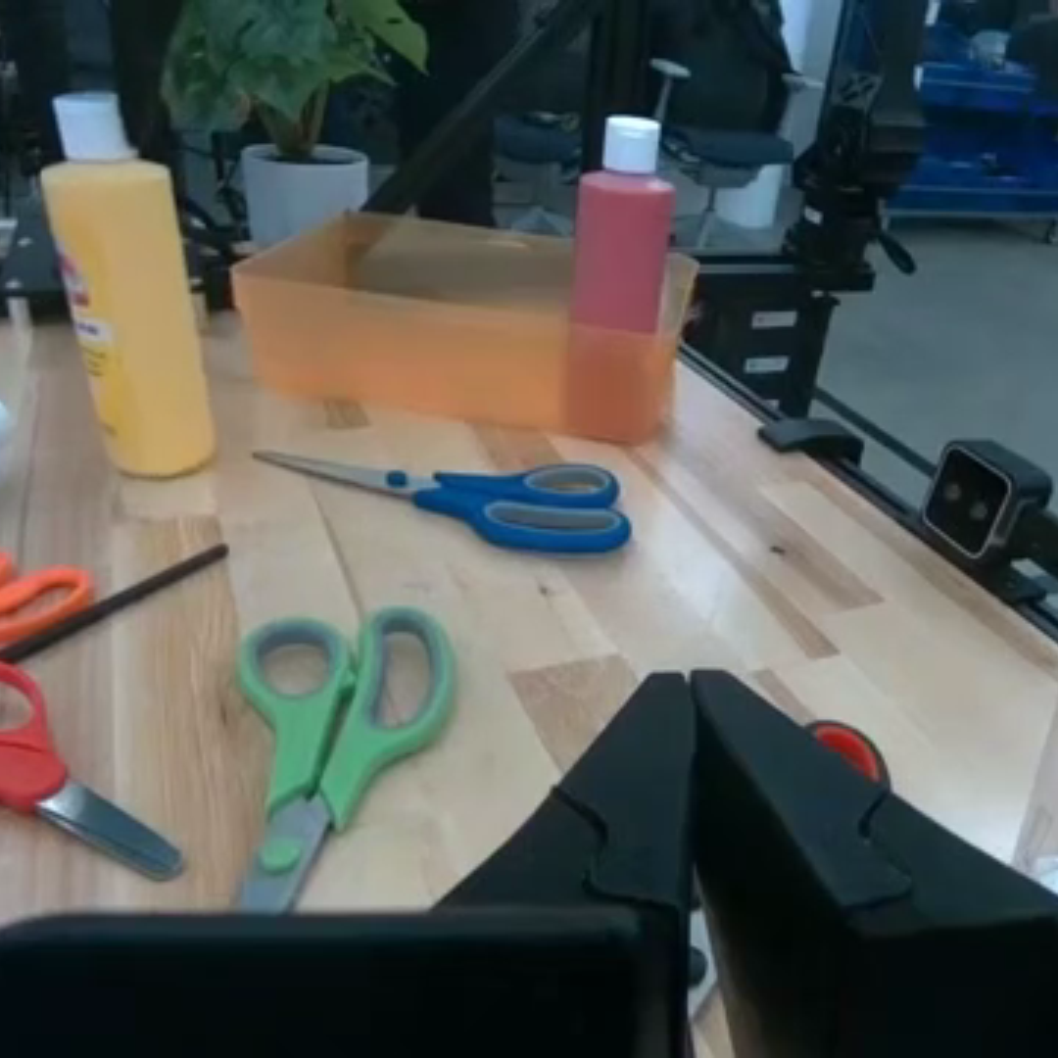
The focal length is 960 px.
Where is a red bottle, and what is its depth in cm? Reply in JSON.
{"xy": [615, 357], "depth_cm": 51.0}
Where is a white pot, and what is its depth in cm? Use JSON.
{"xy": [301, 192], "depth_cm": 72.0}
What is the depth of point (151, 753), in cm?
30.1
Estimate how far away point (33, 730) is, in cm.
29.2
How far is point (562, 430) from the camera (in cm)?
54.4
